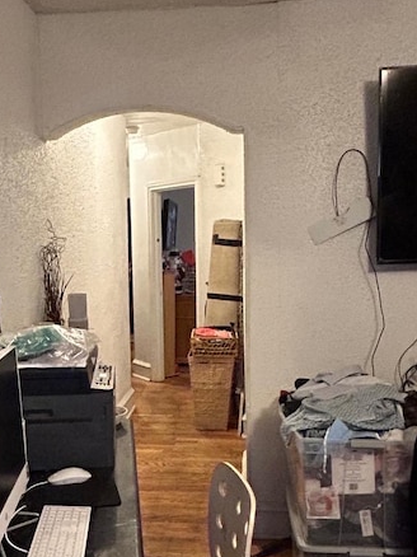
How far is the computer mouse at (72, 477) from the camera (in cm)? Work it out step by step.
Edges: (47, 480), (91, 475)
Actual size ~ 12.4 cm
Size in pixels = sqrt((91 - 47)**2 + (480 - 475)**2) = 44 px
Focal length ~ 580 px
Distance = focal length * actual size / size in pixels = 580 * 12.4 / 44 = 163.5 cm
